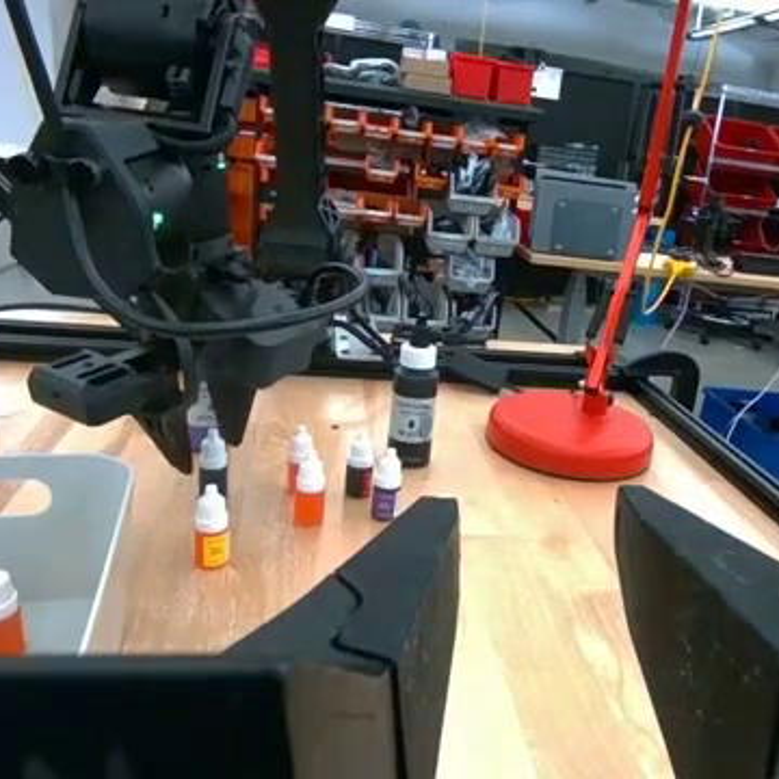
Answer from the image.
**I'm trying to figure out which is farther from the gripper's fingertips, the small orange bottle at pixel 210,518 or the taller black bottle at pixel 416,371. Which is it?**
The taller black bottle

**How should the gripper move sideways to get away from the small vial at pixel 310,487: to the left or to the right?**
Right

